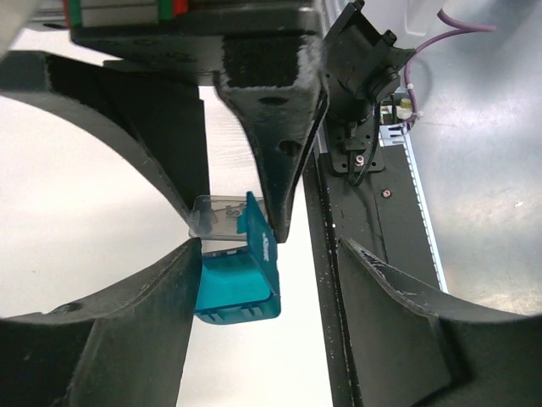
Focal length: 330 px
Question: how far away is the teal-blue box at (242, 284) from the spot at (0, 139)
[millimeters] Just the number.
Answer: 429

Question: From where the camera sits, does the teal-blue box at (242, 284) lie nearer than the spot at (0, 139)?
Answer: Yes

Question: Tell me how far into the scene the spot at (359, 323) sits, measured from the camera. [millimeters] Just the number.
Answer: 112

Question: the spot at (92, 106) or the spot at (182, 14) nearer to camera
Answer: spot at (182, 14)

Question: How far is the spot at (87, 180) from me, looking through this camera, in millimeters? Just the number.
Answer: 399

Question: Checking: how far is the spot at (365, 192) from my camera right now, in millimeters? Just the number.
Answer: 424

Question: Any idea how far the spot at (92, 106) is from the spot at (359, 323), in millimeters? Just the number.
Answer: 111

